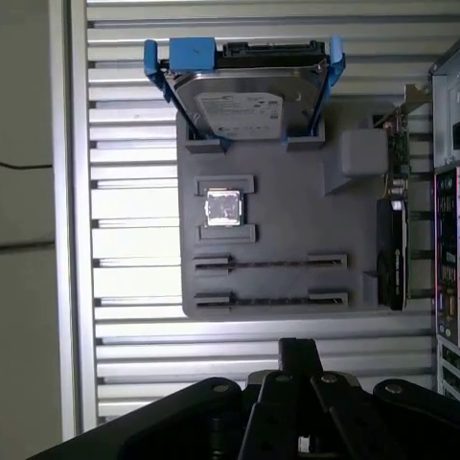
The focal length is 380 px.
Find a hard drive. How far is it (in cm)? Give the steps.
Position in the image: (241, 105)
Opposite edges: (160, 88), (328, 89)
Size in the image = sqrt((328 - 160)^2 + (89 - 88)^2) = 168 px
Real size ≈ 11.0 cm
Distance = focal length * real size / size in the image = 380 * 11.0 / 168 = 24.9 cm
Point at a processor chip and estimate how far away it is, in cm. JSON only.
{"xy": [221, 205], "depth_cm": 35.9}
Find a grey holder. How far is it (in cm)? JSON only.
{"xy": [270, 192], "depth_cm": 37.0}
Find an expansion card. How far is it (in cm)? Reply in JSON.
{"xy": [392, 260], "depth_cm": 30.3}
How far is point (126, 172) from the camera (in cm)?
37.6
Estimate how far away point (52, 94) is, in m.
0.374
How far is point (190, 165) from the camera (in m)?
0.369
